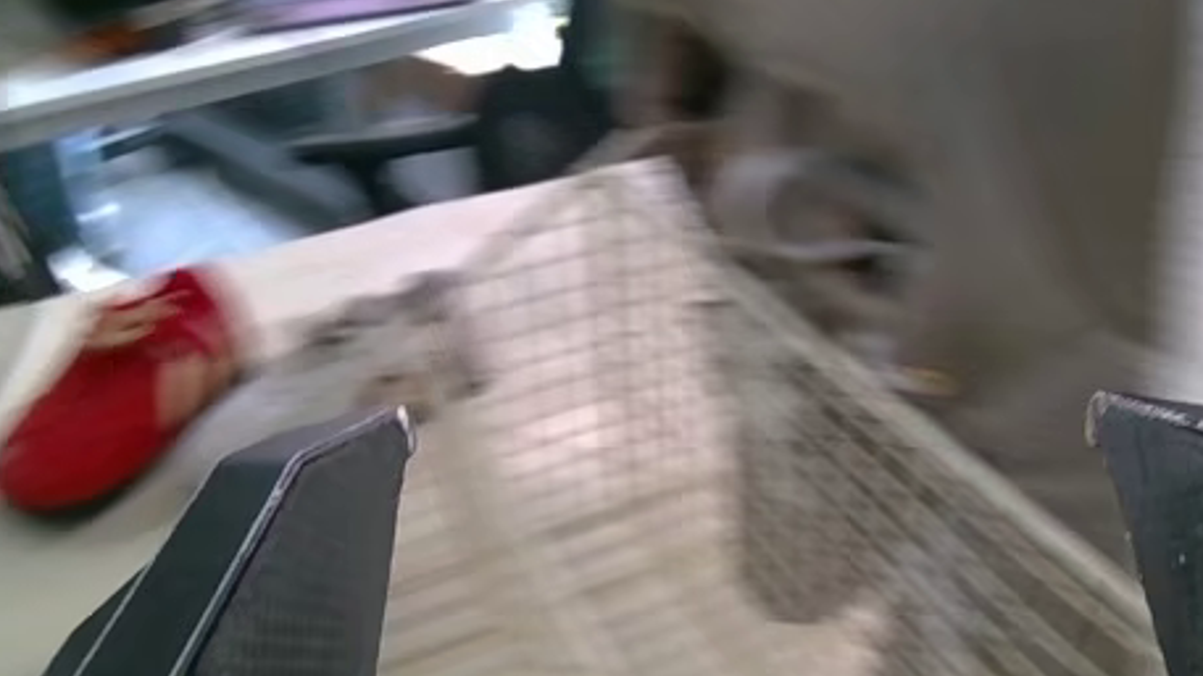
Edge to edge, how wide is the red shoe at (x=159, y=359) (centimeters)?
I'd estimate 7.0 cm.

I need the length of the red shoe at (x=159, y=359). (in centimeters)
close to 14.4 cm

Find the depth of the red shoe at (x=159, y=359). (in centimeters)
Its depth is about 51.3 cm.

